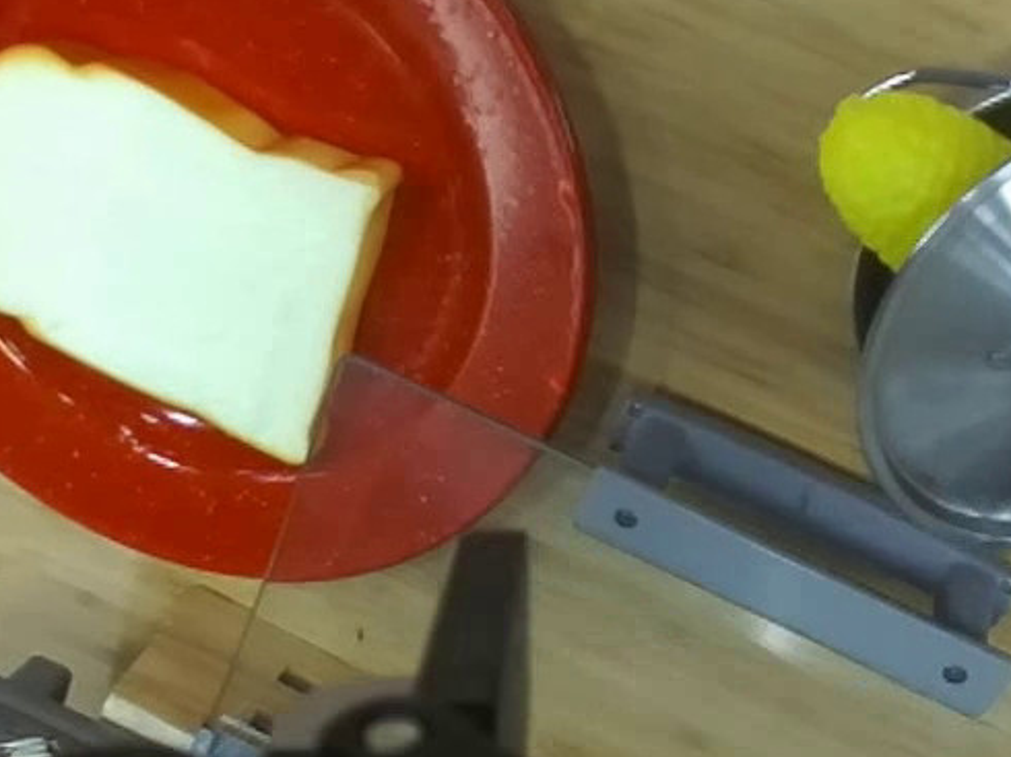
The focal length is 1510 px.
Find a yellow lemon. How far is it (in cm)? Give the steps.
Position in the image: (908, 172)
Opposite edges: (838, 217), (950, 105)
Apparent span = √((950 - 838)² + (217 - 105)²) = 158 px
Actual span ≈ 3.5 cm
Depth = focal length × actual span / apparent span = 1510 × 3.5 / 158 = 33.4 cm
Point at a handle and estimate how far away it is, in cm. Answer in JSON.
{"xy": [793, 593], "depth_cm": 43.1}
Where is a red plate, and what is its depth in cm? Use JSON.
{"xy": [506, 176], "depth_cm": 43.7}
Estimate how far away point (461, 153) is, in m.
0.445
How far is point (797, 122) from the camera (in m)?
0.429
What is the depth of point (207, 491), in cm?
50.5
